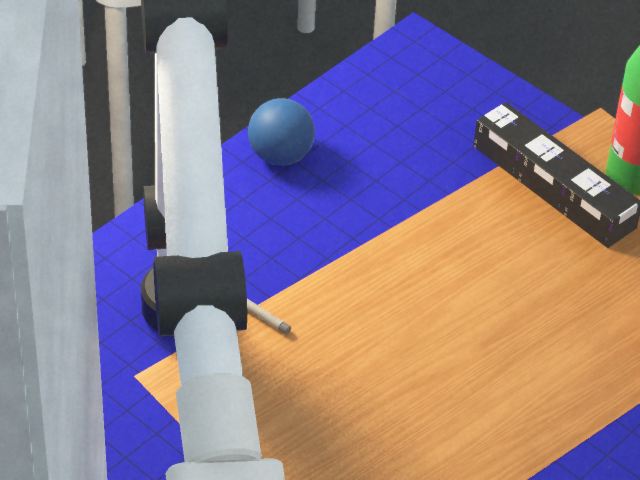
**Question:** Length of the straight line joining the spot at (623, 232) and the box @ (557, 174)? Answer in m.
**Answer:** Approximately 0.09 m.

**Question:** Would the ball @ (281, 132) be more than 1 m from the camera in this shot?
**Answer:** Yes.

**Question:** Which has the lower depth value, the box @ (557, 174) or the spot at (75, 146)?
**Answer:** The spot at (75, 146).

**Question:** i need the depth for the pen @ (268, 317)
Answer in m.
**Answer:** Approximately 1.88 m.

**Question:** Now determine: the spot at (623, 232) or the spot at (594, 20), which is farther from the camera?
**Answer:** The spot at (594, 20).

